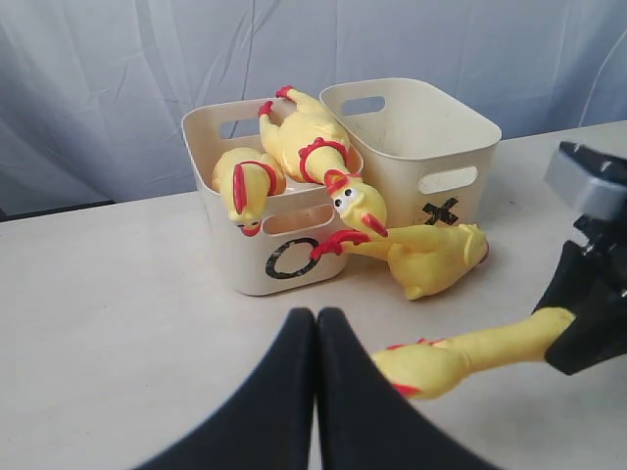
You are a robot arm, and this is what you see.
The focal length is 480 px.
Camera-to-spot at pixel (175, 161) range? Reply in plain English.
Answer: Looks like 890 millimeters.
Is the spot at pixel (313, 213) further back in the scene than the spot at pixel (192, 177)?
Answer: No
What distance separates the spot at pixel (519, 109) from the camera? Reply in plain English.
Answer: Close to 1014 millimeters.
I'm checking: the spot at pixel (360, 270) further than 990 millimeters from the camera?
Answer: No
